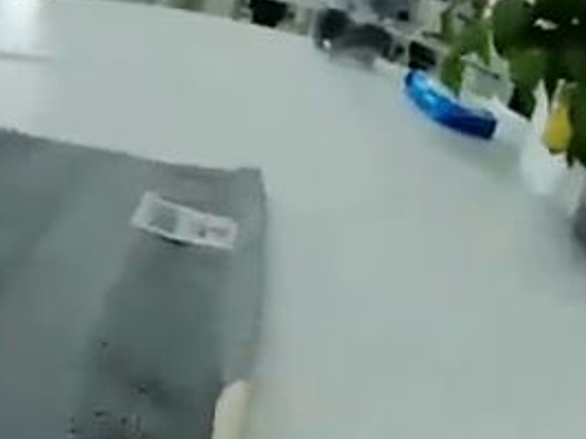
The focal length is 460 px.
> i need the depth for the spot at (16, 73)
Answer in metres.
approx. 0.362 metres
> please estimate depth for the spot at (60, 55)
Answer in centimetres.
approx. 43.7 centimetres
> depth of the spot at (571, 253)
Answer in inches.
approx. 14.0 inches
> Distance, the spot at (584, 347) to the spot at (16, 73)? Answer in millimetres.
approx. 497 millimetres
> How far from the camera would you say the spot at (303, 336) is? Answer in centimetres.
approx. 17.8 centimetres
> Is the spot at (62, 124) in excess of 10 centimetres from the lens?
yes
